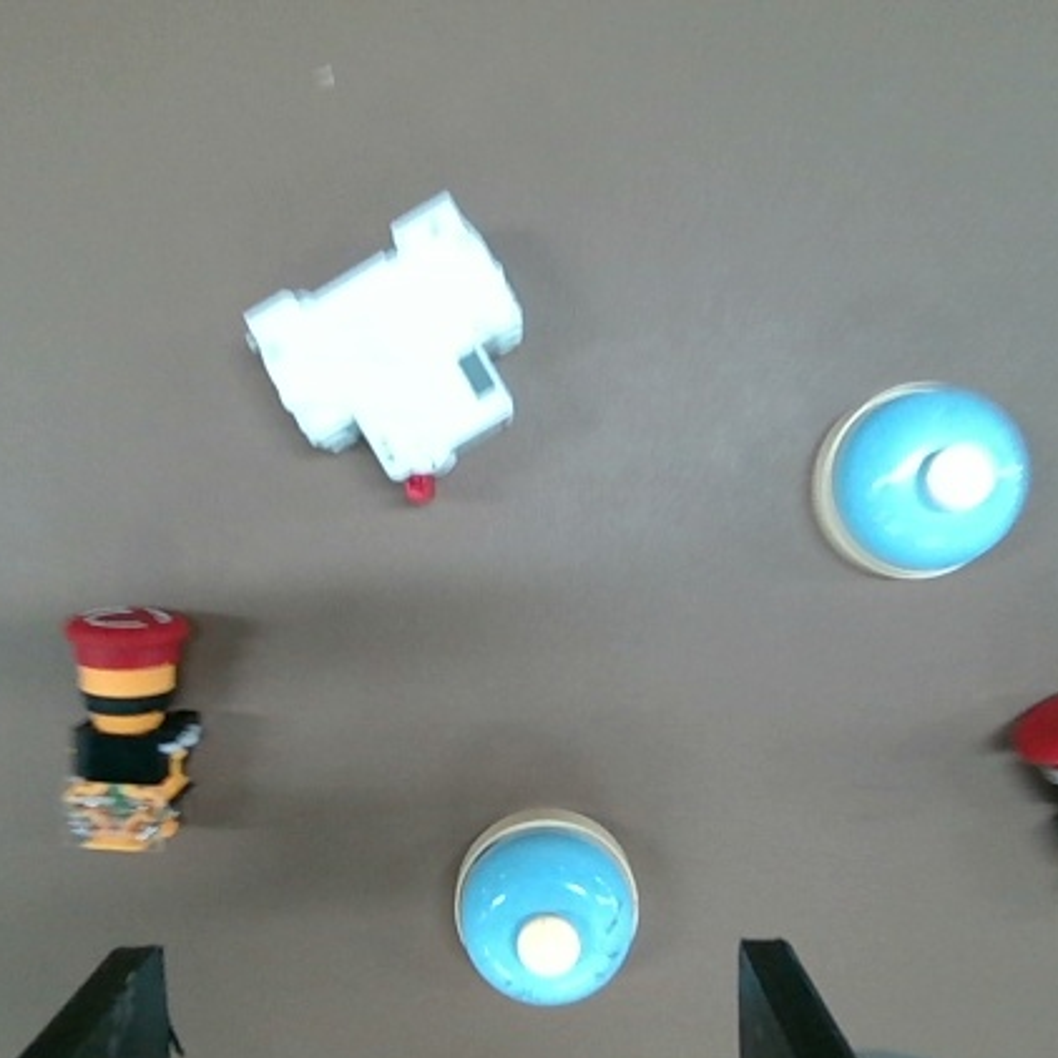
Operator: Find the distance between the blue bell at pixel <544, 908> and the camera.
Robot: about 313 mm
Operator: Check whether the blue bell at pixel <544, 908> measures more than 100 mm from side to side. Yes or no?
Robot: no
